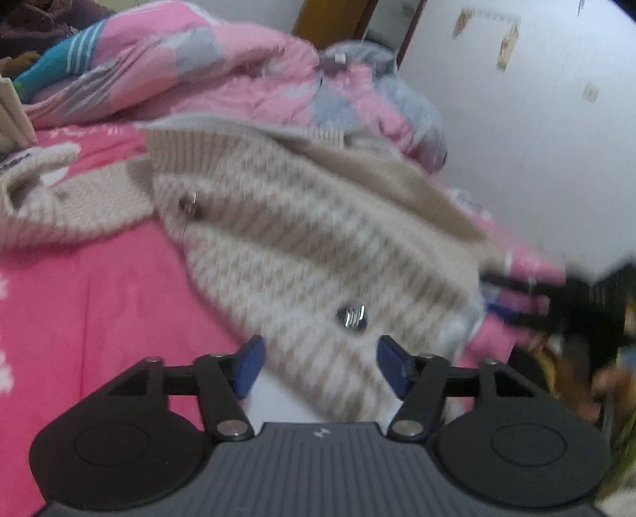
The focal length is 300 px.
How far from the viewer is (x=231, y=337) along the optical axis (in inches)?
7.78

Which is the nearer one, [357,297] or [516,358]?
[357,297]

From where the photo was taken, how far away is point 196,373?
86 mm

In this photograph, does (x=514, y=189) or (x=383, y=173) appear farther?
(x=514, y=189)

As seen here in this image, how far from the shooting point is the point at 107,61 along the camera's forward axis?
408 mm

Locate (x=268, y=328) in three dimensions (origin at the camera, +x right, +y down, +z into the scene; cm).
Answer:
(-3.2, 3.8, 19.4)

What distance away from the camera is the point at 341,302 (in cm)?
22.6

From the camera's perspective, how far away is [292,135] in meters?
0.55

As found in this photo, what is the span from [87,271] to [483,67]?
84.05 inches

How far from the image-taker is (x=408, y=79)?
1.84m

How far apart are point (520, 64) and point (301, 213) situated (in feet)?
6.29

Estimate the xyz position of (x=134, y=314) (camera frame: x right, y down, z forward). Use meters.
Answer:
(-0.131, 0.031, 0.181)

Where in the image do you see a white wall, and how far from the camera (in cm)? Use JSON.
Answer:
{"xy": [537, 131], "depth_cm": 112.7}

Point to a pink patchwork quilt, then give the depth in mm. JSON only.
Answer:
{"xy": [207, 68], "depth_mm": 562}

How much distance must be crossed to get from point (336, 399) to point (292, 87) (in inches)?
33.65

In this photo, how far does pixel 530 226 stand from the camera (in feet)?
4.12

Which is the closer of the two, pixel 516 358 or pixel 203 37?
pixel 516 358

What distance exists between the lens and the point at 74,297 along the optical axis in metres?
0.17

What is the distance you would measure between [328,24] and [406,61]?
2.784ft
